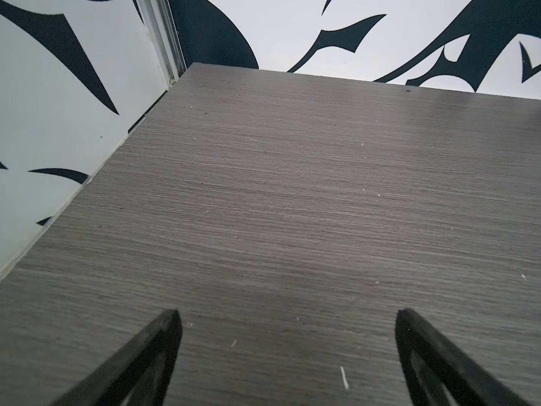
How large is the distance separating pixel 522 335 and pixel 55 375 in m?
0.298

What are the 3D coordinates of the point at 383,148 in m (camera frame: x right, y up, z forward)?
(0.137, 0.061, 0.260)

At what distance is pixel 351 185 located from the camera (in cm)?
22.8

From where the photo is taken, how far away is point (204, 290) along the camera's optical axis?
17.1 centimetres

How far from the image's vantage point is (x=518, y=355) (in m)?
0.139

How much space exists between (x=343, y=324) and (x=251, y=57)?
16.34 inches

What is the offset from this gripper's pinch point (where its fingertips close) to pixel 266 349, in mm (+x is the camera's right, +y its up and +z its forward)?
(-8, -40, 52)

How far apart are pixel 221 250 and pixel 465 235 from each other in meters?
0.213

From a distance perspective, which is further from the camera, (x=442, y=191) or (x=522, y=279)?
(x=442, y=191)

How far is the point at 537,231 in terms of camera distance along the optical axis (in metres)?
0.190

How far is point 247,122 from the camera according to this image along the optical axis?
296 mm

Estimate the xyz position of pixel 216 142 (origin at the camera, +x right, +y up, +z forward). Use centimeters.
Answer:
(-6.4, 6.8, 27.3)

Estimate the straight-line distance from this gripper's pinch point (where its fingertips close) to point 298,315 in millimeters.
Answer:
69

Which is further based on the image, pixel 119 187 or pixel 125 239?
pixel 119 187

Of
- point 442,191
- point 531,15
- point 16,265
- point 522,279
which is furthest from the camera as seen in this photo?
point 531,15

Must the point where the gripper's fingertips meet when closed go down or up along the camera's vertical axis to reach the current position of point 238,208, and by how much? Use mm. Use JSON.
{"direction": "up", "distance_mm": 43}

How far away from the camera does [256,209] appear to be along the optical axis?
21.3 cm

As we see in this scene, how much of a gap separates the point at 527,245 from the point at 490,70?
1.048 ft

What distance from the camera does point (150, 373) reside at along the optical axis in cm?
8.5

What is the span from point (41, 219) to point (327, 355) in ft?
1.058

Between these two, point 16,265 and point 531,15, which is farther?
point 531,15

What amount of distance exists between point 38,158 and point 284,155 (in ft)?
0.867

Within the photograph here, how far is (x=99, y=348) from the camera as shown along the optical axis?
153 millimetres

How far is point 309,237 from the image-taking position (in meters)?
0.194

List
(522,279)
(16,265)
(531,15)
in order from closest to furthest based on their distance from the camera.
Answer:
(522,279)
(16,265)
(531,15)

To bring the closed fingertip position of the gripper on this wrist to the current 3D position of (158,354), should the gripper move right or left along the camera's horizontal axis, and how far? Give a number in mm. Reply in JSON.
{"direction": "left", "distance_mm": 46}

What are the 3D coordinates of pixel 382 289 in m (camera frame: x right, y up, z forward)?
(0.084, -0.061, 0.166)
